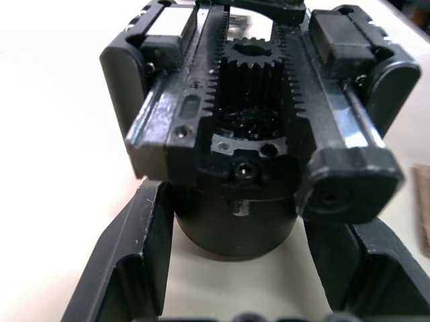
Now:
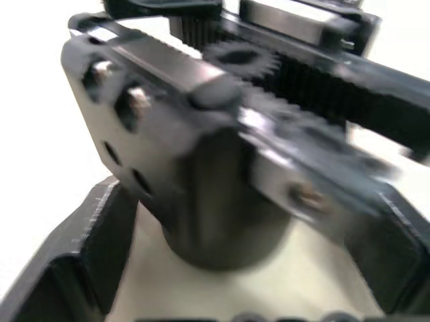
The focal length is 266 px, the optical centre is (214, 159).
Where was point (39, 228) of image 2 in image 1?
[54, 294]
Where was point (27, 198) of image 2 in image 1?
[22, 269]
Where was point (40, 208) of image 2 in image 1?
[44, 274]
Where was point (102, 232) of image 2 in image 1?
on the gripper
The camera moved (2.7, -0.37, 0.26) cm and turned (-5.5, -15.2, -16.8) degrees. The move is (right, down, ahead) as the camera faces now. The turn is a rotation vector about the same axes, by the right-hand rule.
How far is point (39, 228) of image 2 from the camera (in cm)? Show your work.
Match in image 1: (54, 294)
Lens distortion: small
With the camera's turn undone = (54, 294) rotated by (5.5, 15.2, 16.8) degrees = (119, 216)
Shift in x = 119 − 39 = 80 px
Pixels from centre = 119 − 214 = -95 px
Depth = (focal length × move right − pixels from centre × move ahead) ÷ shift = (266 × 2.7 − (-95) × 0.26) ÷ 80 = (718.2 − (-24.7)) ÷ 80 = 742.9 ÷ 80 = 9.3 cm
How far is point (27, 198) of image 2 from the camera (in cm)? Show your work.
Match in image 1: (22, 269)
Lens distortion: small
With the camera's turn undone = (22, 269) rotated by (5.5, 15.2, 16.8) degrees = (101, 187)
Shift in x = 101 − 27 = 74 px
Pixels from centre = 101 − 214 = -113 px
Depth = (focal length × move right − pixels from centre × move ahead) ÷ shift = (266 × 2.7 − (-113) × 0.26) ÷ 74 = (718.2 − (-29.38)) ÷ 74 = 747.58 ÷ 74 = 10.1 cm
